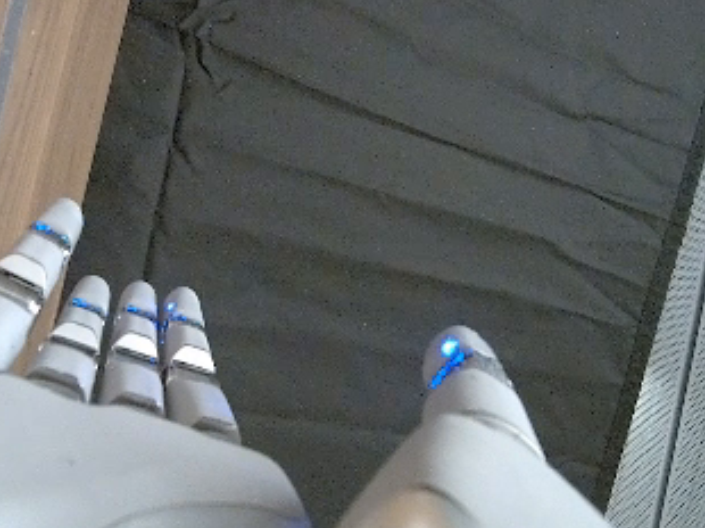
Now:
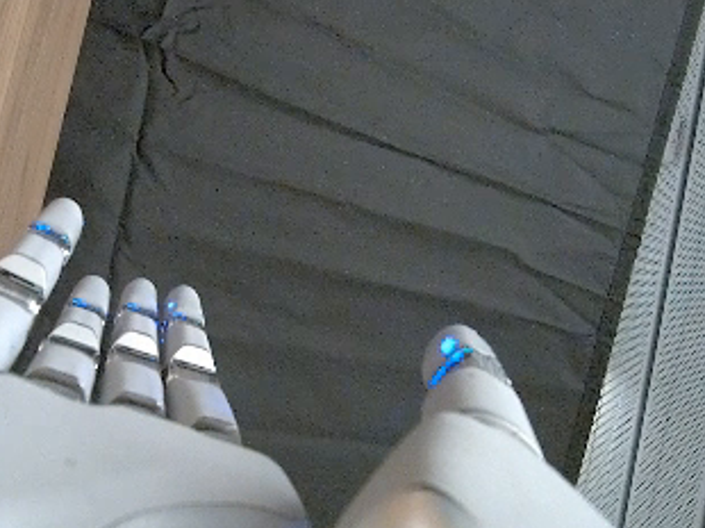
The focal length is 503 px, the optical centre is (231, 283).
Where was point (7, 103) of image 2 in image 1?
[61, 91]
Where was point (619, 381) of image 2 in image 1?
[658, 375]
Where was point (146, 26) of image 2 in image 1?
[182, 16]
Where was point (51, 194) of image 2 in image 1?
[89, 185]
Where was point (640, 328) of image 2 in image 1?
[678, 322]
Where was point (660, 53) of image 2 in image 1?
out of view
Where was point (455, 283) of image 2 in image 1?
[492, 273]
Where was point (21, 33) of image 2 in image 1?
[74, 22]
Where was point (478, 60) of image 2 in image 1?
[516, 45]
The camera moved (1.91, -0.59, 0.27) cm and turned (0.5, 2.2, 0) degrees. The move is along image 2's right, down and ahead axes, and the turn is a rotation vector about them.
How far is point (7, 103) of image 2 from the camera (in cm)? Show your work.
In image 1: (61, 91)
Lens distortion: small, but non-square pixels can throw off triangulation
Depth ≈ 31.4 cm
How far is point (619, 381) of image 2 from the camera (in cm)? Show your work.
In image 1: (658, 375)
Lens distortion: small, but non-square pixels can throw off triangulation
Depth ≈ 149.6 cm
